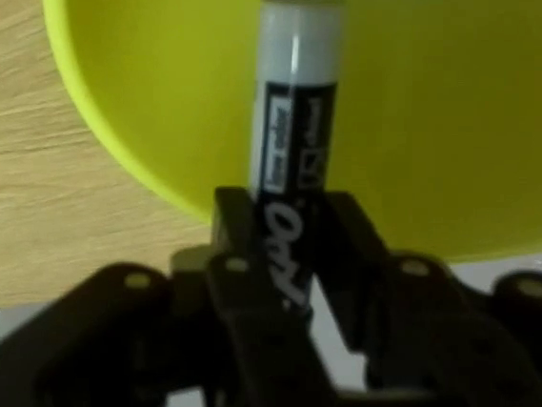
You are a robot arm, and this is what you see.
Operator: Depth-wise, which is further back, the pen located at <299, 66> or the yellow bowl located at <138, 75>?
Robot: The yellow bowl sits farther back.
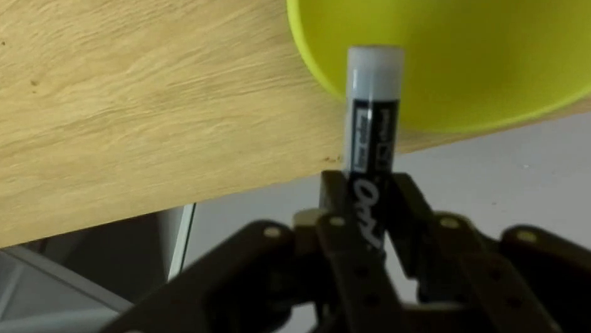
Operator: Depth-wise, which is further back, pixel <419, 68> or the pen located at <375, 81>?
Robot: Pixel <419, 68> sits farther back.
